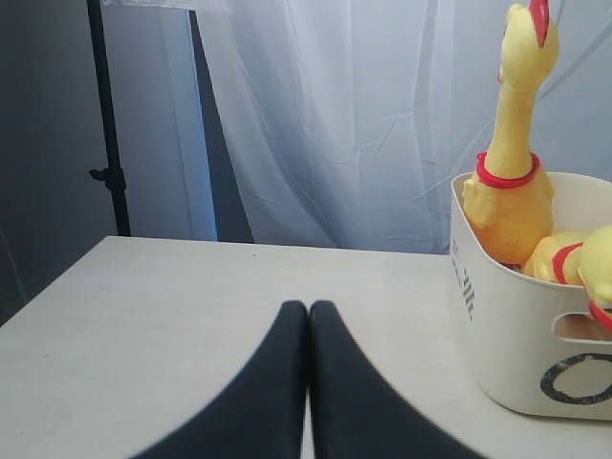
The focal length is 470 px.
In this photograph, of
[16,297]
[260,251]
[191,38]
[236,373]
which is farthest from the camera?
[16,297]

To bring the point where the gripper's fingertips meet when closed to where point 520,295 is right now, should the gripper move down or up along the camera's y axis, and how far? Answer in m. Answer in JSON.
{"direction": "down", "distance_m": 0.035}

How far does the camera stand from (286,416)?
6.9 centimetres

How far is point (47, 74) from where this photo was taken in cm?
108.7

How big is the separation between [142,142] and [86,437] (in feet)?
2.671

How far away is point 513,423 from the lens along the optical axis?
0.408 metres

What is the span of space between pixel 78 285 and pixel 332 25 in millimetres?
512

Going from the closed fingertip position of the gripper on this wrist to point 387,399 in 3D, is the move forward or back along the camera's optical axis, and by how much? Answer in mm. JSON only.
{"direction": "back", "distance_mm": 45}

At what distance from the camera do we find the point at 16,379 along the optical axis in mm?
468

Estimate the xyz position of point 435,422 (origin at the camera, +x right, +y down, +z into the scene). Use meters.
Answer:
(0.114, 0.186, 0.411)

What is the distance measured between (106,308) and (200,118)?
52.3cm

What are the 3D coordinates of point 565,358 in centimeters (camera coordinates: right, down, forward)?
(20.4, 11.7, 37.1)

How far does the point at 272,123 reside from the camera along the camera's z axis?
87.0cm

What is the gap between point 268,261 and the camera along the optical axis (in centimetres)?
66.0

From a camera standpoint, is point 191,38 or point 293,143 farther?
point 191,38

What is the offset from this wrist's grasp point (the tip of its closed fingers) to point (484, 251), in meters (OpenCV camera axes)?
(0.146, 0.004, 0.268)

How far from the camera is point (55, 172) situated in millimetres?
1197

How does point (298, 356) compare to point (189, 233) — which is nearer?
point (298, 356)

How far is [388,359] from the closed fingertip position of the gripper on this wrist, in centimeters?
39.1

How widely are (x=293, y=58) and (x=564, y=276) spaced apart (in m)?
0.540

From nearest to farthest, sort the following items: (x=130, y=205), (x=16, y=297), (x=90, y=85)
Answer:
(x=90, y=85), (x=130, y=205), (x=16, y=297)

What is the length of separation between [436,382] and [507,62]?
0.293 meters

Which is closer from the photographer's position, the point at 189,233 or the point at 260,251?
the point at 260,251

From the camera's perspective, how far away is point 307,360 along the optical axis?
97mm

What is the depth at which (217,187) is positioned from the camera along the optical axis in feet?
3.465

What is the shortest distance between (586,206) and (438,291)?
0.632ft

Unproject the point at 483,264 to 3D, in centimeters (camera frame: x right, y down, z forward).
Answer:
(14.9, 4.7, 39.3)
